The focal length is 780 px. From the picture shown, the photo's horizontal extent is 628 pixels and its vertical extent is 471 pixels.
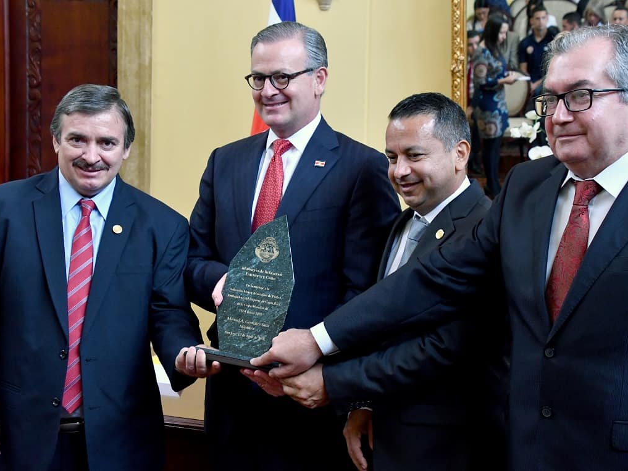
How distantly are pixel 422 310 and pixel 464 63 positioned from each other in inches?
97.5

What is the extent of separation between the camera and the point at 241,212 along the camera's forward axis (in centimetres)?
269

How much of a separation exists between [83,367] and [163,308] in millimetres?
323

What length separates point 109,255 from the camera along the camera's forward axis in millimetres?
2469

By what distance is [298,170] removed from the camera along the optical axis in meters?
2.69

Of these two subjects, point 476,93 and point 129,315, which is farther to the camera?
point 476,93

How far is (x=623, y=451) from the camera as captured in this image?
1.68 m

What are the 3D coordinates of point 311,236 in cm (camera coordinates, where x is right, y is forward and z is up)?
(-1, 263, 0)

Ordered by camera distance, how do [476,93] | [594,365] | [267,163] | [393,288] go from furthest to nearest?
[476,93] → [267,163] → [393,288] → [594,365]

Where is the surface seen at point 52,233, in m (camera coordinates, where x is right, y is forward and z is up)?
(-0.82, 2.44, 0.01)

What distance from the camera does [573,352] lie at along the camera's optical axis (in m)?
1.76

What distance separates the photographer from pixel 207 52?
16.2 ft

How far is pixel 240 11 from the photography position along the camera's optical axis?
4.87 m

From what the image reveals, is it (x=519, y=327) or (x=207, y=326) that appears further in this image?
(x=207, y=326)

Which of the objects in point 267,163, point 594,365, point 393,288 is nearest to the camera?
point 594,365

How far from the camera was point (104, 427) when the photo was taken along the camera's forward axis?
2380mm

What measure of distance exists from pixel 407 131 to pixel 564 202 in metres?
0.64

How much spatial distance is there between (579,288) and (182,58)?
3753 millimetres

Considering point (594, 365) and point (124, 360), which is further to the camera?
point (124, 360)

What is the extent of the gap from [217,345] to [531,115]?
57.9 inches

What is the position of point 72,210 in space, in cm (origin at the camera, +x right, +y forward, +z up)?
(-78, 252, 8)

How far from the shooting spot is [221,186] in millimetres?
2781

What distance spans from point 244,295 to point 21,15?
149 inches
